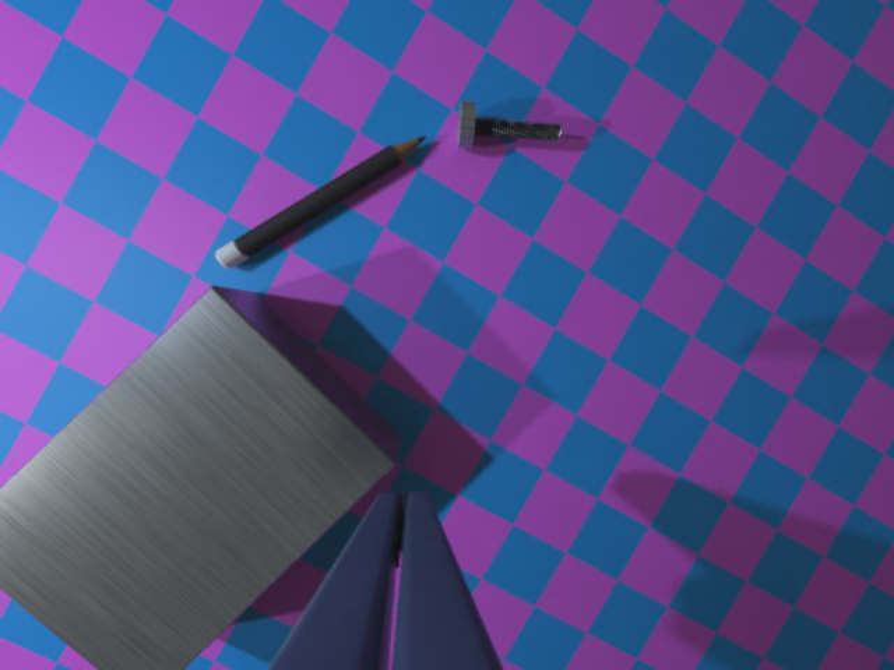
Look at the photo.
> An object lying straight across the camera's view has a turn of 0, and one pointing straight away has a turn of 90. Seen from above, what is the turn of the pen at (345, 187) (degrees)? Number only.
32
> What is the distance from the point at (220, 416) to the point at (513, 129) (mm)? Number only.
179
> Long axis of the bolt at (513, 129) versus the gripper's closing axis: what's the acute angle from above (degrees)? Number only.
3
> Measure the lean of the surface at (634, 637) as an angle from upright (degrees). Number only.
90
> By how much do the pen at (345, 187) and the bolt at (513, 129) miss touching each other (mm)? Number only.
15
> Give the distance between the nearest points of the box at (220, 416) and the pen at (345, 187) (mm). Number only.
14
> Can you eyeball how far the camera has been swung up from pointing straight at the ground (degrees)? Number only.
5
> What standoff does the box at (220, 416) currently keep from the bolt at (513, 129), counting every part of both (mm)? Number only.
119
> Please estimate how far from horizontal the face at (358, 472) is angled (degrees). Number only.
0
